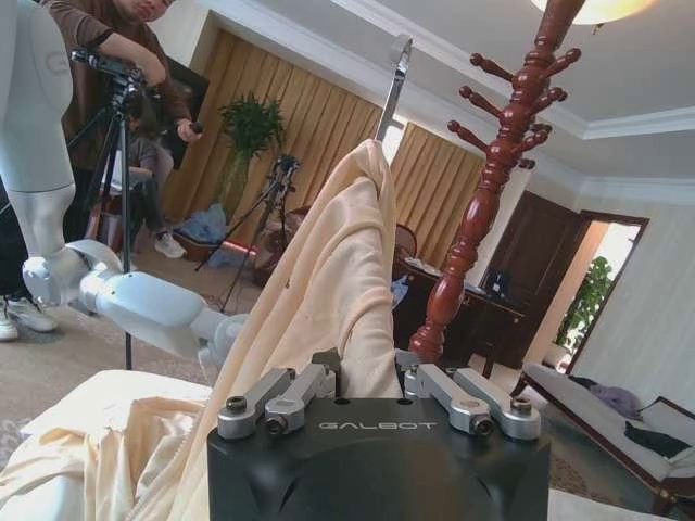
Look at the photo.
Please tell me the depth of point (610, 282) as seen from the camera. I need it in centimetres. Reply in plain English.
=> In this image, the depth of point (610, 282) is roughly 439.5 cm.
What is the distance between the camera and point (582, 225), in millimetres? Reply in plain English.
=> From the viewpoint of this photo, point (582, 225) is 5001 mm away.
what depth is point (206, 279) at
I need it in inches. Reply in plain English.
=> Point (206, 279) has a depth from the camera of 141.0 in.
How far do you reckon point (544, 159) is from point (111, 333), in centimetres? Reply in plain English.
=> Point (544, 159) and point (111, 333) sit about 472.1 cm from each other.
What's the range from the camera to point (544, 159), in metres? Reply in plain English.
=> Seen from the camera, point (544, 159) lies at a depth of 4.880 m.
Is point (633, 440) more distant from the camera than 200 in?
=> Nope
